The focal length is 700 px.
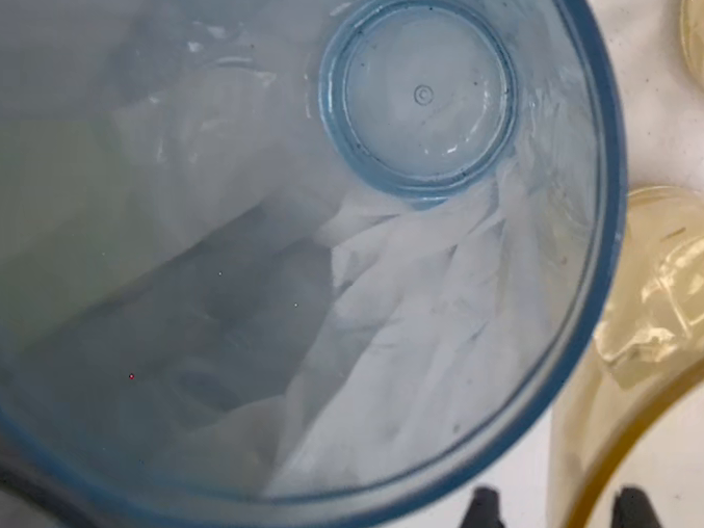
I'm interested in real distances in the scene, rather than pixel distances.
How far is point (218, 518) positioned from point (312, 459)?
0.48 inches

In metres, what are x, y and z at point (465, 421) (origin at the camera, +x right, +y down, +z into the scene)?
(0.016, 0.019, 0.096)

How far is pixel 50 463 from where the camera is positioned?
0.10 metres

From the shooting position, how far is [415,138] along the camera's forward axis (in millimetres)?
220

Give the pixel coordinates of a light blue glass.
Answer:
(245, 158)

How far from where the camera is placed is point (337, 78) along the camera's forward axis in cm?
21.7

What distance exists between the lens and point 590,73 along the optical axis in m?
0.07

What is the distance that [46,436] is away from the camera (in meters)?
0.10

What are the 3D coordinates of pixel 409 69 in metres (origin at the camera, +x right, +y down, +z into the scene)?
(0.017, -0.056, 0.215)

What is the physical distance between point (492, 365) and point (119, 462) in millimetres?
46

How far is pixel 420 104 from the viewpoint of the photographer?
0.22m

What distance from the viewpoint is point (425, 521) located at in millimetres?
253

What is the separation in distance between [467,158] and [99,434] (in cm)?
14.0

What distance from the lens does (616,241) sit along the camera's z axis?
7.9cm

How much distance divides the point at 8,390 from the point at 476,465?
0.06 m
